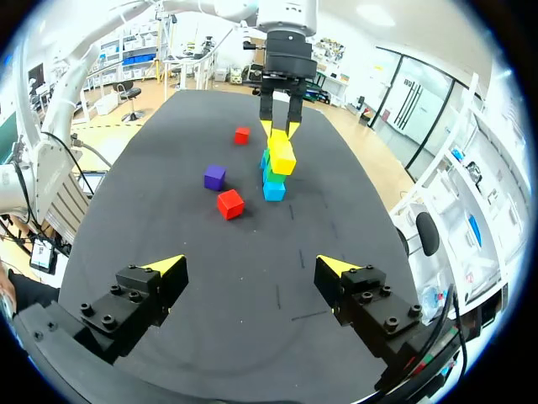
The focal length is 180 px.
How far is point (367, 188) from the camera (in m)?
0.423
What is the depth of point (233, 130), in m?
0.463
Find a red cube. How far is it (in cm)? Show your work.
Location: (230, 204)
Endpoints: (223, 193), (237, 216)
Size in pixels = √((237 − 223)² + (216 − 193)²) = 27 px
True size ≈ 4.2 cm
Depth = focal length × true size ÷ size in pixels = 180 × 4.2 ÷ 27 = 28.0 cm
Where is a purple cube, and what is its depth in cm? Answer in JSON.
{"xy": [213, 178], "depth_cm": 28.9}
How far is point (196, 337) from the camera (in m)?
0.154
